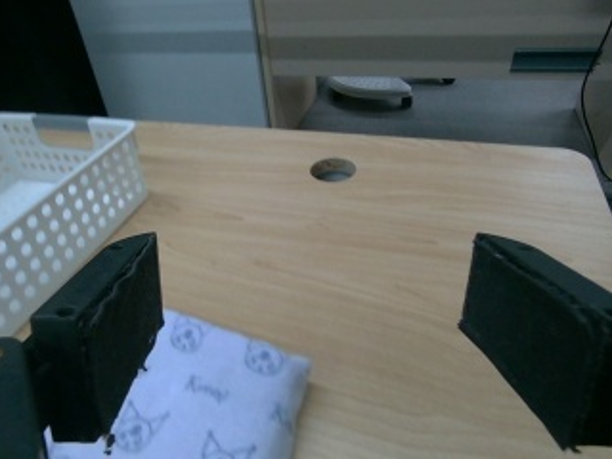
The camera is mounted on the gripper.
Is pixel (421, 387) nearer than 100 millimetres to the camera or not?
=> No.
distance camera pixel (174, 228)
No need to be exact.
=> The photo places pixel (174, 228) at a depth of 392 millimetres.
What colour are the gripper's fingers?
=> The gripper's fingers are black.
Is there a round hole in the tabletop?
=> Yes, there is.
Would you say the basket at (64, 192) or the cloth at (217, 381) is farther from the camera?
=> For the basket at (64, 192) versus the cloth at (217, 381), the deeper object is the basket.
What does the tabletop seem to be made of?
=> Wood or wood laminate
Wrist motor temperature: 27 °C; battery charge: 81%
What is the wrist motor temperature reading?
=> 27 °C
